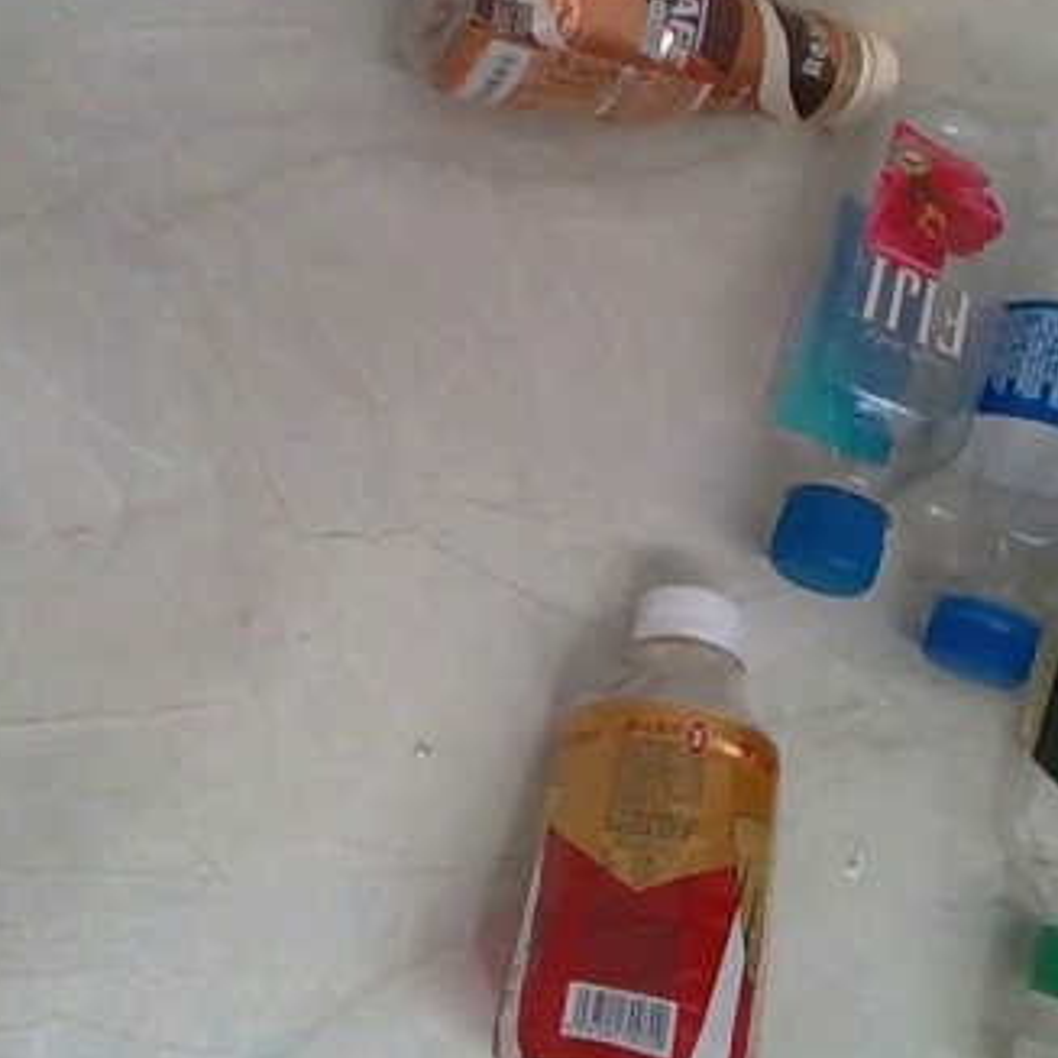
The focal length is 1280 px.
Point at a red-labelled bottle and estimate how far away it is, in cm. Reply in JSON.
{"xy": [635, 904], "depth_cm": 29.4}
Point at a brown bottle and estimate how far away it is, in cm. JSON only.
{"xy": [603, 8], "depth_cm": 36.1}
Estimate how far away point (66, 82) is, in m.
0.372
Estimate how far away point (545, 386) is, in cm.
38.8
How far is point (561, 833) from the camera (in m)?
0.316
